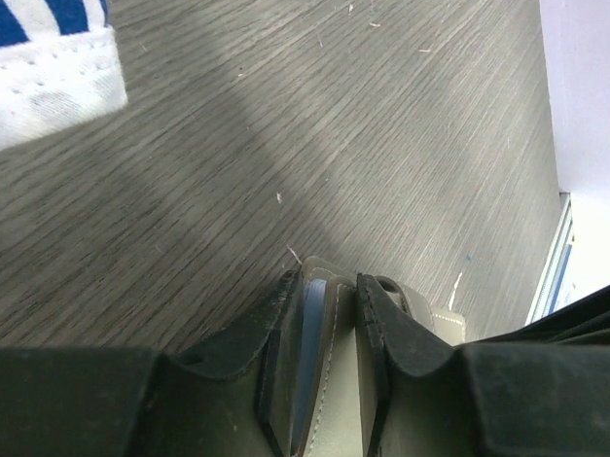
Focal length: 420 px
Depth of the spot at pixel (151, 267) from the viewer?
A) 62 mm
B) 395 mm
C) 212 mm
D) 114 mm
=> D) 114 mm
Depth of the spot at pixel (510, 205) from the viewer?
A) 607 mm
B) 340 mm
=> B) 340 mm
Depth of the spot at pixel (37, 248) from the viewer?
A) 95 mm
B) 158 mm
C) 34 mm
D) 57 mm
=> A) 95 mm
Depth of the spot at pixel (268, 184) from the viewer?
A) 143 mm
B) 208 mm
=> A) 143 mm
